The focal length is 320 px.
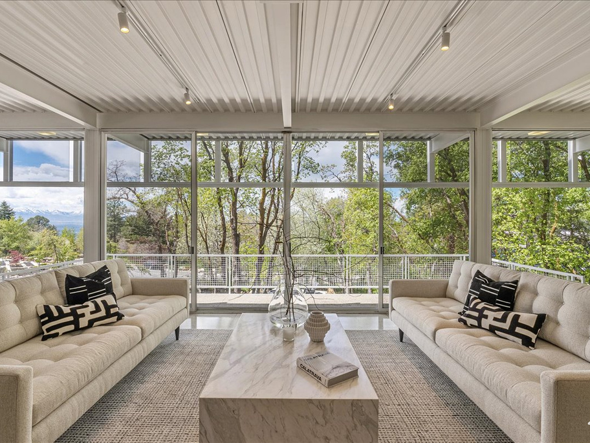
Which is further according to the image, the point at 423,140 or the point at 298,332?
the point at 423,140

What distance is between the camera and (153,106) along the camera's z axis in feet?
13.9

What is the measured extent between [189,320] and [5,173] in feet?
11.1

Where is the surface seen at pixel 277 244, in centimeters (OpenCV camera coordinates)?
(-26, 33, 466)

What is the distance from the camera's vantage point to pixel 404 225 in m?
4.66

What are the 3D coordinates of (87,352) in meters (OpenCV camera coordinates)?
(-1.28, 0.81, 1.95)

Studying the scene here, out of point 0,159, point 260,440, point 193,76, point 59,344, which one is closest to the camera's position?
point 260,440

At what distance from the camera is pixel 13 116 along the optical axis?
4266 mm

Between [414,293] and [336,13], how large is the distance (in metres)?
2.78

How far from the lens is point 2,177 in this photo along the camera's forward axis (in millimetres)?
4435

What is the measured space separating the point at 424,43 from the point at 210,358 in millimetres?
3331

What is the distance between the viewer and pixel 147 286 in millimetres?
3465

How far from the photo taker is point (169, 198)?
4.54 metres

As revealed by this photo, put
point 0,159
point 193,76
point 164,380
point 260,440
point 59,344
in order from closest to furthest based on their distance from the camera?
point 260,440 < point 59,344 < point 164,380 < point 193,76 < point 0,159

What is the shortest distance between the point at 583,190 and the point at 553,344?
345 centimetres

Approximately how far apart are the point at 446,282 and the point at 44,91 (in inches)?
195

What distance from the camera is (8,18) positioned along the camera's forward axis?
2.29 meters

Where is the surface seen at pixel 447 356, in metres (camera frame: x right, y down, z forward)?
(1.11, 0.99, 2.40)

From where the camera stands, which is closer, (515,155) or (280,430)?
(280,430)

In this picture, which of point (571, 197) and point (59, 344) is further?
point (571, 197)

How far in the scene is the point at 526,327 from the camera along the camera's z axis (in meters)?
2.29

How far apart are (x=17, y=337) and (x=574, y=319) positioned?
362 cm

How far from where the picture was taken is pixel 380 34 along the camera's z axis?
8.50 feet
